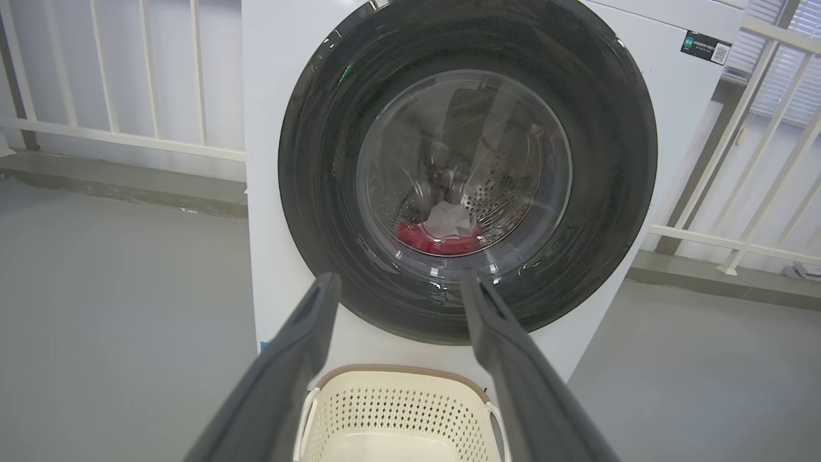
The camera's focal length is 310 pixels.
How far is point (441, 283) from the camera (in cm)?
46.4
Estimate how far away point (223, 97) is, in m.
0.986
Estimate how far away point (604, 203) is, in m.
0.387
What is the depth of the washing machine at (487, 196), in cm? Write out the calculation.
True size ≈ 55.6 cm
Endpoints: (248, 196), (663, 196)
Size in the image = 663 − 248 = 415 px
Depth = focal length × true size / size in the image = 310 × 55.6 / 415 = 41.5 cm
